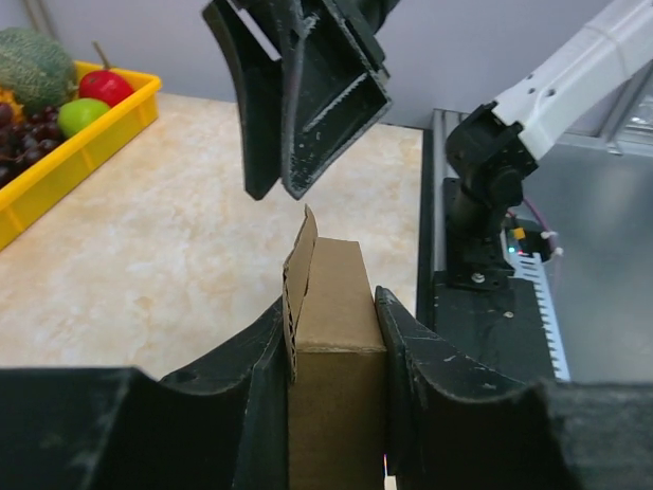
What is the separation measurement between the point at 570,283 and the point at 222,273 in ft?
1.30

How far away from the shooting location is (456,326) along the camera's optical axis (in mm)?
421

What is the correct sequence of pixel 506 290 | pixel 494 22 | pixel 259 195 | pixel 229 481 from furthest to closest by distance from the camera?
pixel 494 22, pixel 506 290, pixel 259 195, pixel 229 481

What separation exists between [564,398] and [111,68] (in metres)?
0.78

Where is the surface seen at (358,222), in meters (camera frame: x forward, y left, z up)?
(0.527, -0.041, 0.028)

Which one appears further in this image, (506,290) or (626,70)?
(506,290)

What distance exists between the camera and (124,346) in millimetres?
388

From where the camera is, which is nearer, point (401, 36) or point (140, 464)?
point (140, 464)

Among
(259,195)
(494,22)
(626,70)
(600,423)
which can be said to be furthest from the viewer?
(494,22)

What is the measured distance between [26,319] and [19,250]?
103 millimetres

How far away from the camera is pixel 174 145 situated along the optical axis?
24.59 inches

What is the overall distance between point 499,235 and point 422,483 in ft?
1.55

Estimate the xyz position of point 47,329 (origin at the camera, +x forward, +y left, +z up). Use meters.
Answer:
(0.396, 0.268, -0.081)

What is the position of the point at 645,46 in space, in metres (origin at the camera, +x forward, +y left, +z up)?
(0.360, -0.284, 0.177)

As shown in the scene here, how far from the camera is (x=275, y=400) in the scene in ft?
0.30

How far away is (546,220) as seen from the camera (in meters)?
0.54

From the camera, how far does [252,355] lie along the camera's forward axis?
87mm

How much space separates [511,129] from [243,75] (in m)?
0.27

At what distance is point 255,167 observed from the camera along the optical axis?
10.25 inches

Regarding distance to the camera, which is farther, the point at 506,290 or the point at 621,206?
the point at 621,206

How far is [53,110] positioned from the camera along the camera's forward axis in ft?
1.96

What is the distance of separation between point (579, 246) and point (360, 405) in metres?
0.51

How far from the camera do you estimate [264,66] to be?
10.29 inches
